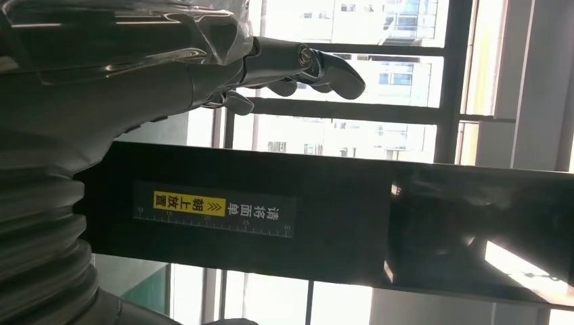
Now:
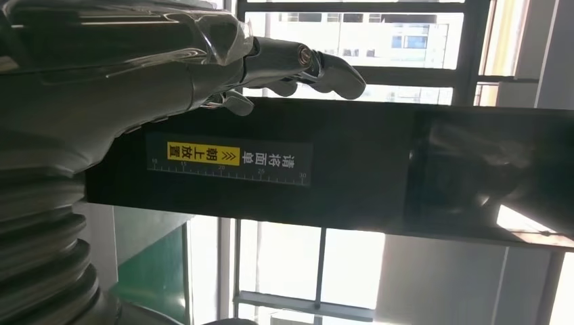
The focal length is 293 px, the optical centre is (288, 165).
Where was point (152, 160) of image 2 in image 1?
[138, 208]
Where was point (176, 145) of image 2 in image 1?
[162, 195]
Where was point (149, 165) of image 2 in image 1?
[135, 214]
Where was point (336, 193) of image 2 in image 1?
[319, 246]
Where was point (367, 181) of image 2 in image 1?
[350, 235]
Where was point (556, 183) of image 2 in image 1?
[528, 239]
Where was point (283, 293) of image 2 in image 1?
out of view
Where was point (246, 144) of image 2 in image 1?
[232, 196]
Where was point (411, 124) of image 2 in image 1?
[391, 180]
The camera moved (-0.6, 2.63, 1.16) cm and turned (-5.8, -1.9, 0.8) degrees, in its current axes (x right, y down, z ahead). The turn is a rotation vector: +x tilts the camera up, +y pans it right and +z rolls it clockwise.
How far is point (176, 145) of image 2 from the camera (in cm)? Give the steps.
Same point in image 1: (162, 195)
Lens distortion: small
Without the rotation = (162, 195) rotated by (5.8, 1.9, -0.8) degrees = (174, 167)
Shift in y = 167 - 145 = 22 px
Pixels from centre = 167 - 165 = 2 px
Depth = (focal length * move down - pixels from centre * move ahead) / shift = (293 * 2.63 - 2 * 1.16) / 22 = (770.59 - 2.32) / 22 = 768.27 / 22 = 34.9 cm
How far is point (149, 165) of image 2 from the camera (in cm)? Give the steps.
Same point in image 1: (135, 214)
Lens distortion: small
Without the rotation = (135, 214) rotated by (5.8, 1.9, -0.8) degrees = (149, 185)
Shift in y = 185 - 165 = 20 px
Pixels from centre = 185 - 165 = 20 px
Depth = (focal length * move down - pixels from centre * move ahead) / shift = (293 * 2.63 - 20 * 1.16) / 20 = (770.59 - 23.2) / 20 = 747.39 / 20 = 37.4 cm
